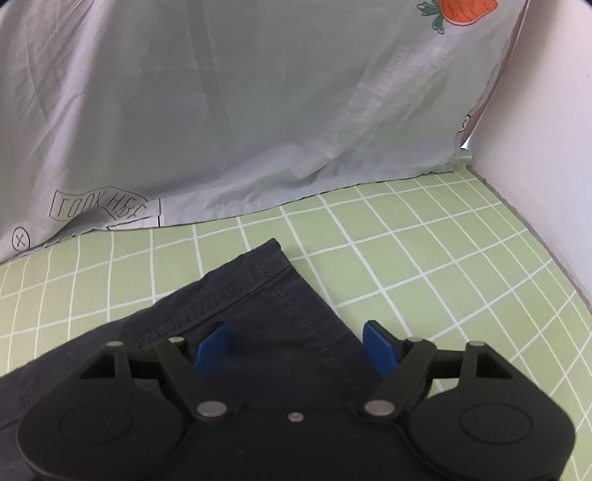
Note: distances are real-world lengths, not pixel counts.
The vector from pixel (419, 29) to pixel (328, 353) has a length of 24.1 centimetres.
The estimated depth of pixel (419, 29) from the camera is 16.3 centimetres.
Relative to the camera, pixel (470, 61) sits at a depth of 19.1 centimetres.
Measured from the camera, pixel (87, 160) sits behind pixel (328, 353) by 3.1 centimetres.
